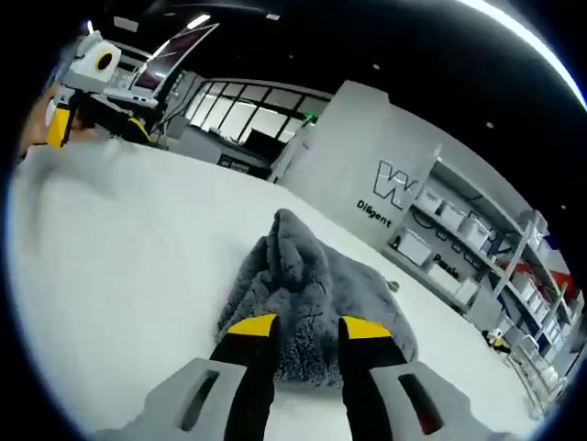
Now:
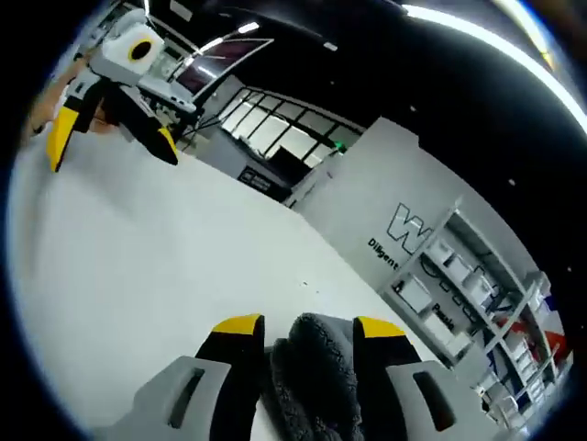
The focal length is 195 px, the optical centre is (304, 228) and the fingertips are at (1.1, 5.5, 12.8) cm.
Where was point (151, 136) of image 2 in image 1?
[125, 128]
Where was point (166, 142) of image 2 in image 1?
[139, 129]
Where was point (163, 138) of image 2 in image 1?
[135, 125]
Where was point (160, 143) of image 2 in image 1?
[134, 131]
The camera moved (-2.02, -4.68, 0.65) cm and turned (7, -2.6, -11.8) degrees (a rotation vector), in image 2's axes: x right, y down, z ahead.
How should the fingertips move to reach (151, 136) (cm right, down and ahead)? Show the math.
Match in image 1: (125, 128)
Lens distortion: too large to triangulate
Depth ≈ 14.6 cm
Right of the camera ≈ -16.9 cm
Down from the camera ≈ -10.2 cm
From the fingertips = (right, down, depth) − fingertips = (-16.9, -10.2, 14.6) − (1.1, 5.5, 12.8) = (-18.0, -15.7, 1.8) cm
Would closing now pinch that exact spot? no
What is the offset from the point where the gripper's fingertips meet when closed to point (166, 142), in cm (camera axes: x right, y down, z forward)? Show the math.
Match in image 1: (139, 129)
Lens distortion: too large to triangulate
Depth ≈ 16.1 cm
Right of the camera ≈ -15.5 cm
Down from the camera ≈ -9.6 cm
From the fingertips = (right, down, depth) − fingertips = (-15.5, -9.6, 16.1) − (1.1, 5.5, 12.8) = (-16.6, -15.1, 3.3) cm
Would closing now pinch that exact spot? no
